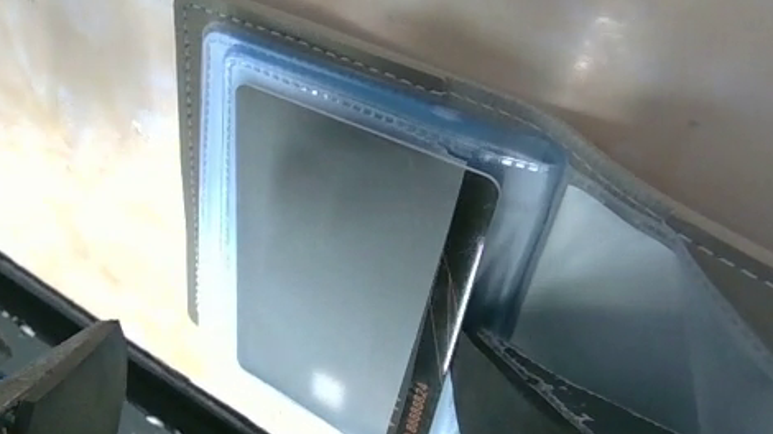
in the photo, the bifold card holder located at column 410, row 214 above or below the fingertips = above
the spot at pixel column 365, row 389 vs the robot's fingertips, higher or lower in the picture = lower
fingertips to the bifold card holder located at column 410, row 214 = 4 cm
